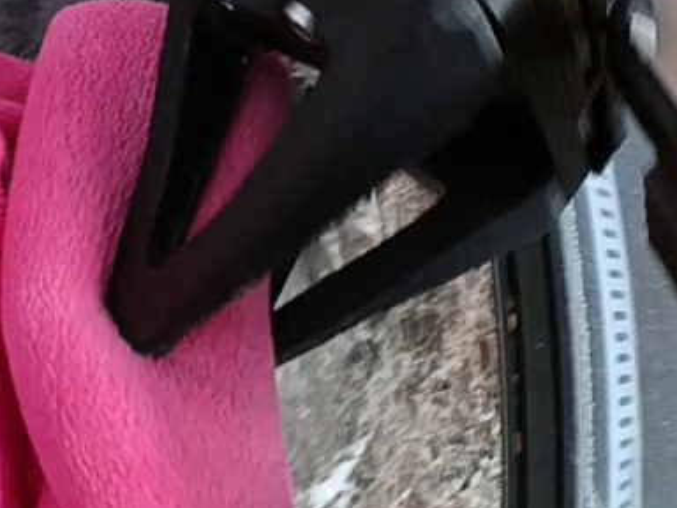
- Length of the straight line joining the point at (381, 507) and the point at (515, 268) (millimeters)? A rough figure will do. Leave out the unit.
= 116
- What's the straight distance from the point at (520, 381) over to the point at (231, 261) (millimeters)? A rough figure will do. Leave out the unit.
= 181
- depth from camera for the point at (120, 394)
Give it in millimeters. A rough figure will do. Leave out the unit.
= 94
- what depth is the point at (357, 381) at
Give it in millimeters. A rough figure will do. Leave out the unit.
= 183
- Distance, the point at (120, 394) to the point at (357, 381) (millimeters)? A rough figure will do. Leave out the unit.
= 100
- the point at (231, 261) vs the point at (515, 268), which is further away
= point at (515, 268)
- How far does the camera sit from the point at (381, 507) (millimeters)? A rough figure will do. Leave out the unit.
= 180
